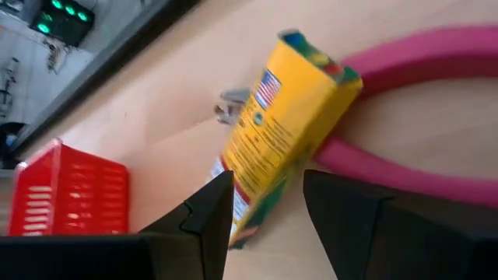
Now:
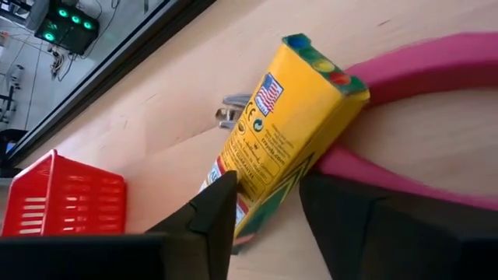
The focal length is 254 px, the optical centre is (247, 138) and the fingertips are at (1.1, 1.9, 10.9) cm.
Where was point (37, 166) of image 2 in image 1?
[42, 154]
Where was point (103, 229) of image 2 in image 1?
[108, 217]
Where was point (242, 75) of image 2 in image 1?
[239, 67]
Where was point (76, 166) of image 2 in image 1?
[80, 155]
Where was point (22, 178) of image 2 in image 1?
[28, 166]
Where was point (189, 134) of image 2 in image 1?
[188, 124]
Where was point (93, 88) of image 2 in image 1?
[92, 81]
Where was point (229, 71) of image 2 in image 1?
[226, 64]
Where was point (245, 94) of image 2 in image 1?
[243, 89]
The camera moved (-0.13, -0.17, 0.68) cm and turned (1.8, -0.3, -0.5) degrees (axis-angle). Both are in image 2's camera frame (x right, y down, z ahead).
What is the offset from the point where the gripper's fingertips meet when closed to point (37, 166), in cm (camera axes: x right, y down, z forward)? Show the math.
Same point in image 1: (42, 154)
Lens distortion: small
Without the rotation = (42, 154) rotated by (-1.8, 0.3, 0.5) degrees = (44, 160)
Parallax in x = 44 − 37 = 7 px, too small to triangulate
Estimated depth ≈ 20.1 cm
Right of the camera ≈ -16.8 cm
Down from the camera ≈ 2.2 cm
Offset = (right, down, depth) − fingertips = (-16.8, 2.2, 20.1) − (1.1, 1.9, 10.9) = (-17.9, 0.3, 9.2) cm
Between the fingers? no
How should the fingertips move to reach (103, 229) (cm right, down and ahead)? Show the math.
Same point in image 1: (108, 217)
Lens distortion: small
Without the rotation = (108, 217) rotated by (-1.8, 0.3, 0.5) degrees = (108, 224)
Parallax in x = 108 − 103 = 5 px, too small to triangulate
Estimated depth ≈ 19.0 cm
Right of the camera = (x − centre x) × depth ÷ focal length = (103 − 247) × 19.0 ÷ 254 = -10.8 cm
Down from the camera = (y − centre y) × depth ÷ focal length = (229 − 138) × 19.0 ÷ 254 = 6.8 cm
Offset = (right, down, depth) − fingertips = (-10.8, 6.8, 19.0) − (1.1, 1.9, 10.9) = (-11.9, 4.9, 8.1) cm
Between the fingers? no
